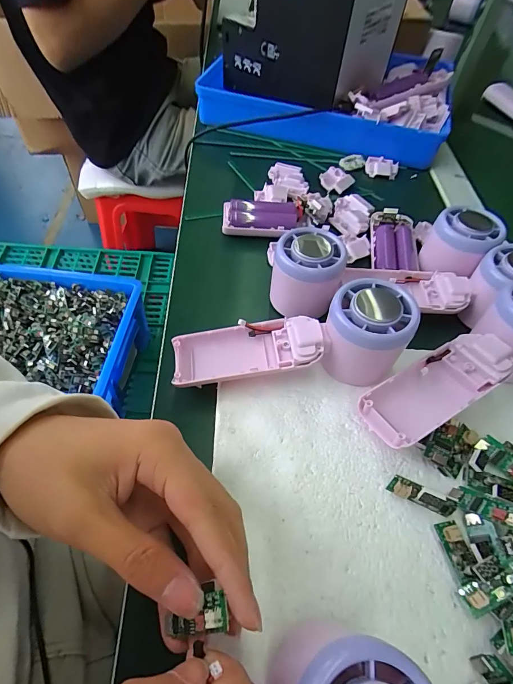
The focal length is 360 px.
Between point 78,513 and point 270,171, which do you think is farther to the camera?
point 270,171

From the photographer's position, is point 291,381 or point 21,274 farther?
point 21,274

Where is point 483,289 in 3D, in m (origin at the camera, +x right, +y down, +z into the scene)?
(0.180, -0.037, 0.307)

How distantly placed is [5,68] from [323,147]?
38.41 inches

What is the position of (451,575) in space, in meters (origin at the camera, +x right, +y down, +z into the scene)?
(0.109, 0.133, 0.190)

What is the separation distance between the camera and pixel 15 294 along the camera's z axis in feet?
2.05

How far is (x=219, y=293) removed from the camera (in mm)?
432

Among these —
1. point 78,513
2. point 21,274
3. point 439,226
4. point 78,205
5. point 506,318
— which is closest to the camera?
point 78,513

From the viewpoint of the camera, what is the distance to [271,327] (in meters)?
0.27

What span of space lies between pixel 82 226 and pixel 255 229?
4.628 feet

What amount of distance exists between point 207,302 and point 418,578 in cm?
34.7

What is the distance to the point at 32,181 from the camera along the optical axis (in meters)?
1.63

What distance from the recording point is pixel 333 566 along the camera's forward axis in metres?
0.19

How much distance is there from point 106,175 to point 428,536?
98.1 cm

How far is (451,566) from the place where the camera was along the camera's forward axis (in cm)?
19.2

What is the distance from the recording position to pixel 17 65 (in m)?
0.99

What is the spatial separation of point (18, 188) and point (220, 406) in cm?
184.0

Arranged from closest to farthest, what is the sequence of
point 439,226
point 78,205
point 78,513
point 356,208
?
1. point 78,513
2. point 439,226
3. point 356,208
4. point 78,205

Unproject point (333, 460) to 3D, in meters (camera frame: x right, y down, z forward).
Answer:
(0.050, 0.080, 0.229)

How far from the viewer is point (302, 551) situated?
0.19m

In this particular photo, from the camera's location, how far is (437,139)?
0.47m

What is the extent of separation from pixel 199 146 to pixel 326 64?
0.619 ft
